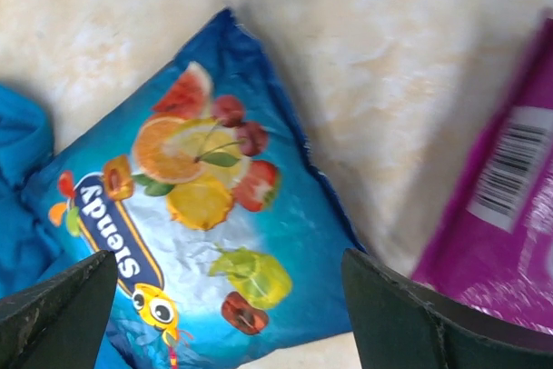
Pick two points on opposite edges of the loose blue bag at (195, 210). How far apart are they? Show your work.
True size ≈ 17.6 cm
Edges: (130, 97), (275, 349)
Size in the image = √((275 - 130)² + (349 - 97)²) = 291 px
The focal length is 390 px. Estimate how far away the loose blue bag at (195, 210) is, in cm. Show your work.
Distance from the camera = focal length · true size / size in the image = 390 · 17.6 / 291 = 23.6 cm
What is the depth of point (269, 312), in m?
0.23
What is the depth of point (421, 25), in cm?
20.7
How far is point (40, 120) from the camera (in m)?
0.28
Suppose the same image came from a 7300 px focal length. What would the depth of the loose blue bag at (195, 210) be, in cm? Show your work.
Distance from the camera = focal length · true size / size in the image = 7300 · 17.6 / 291 = 441.5 cm
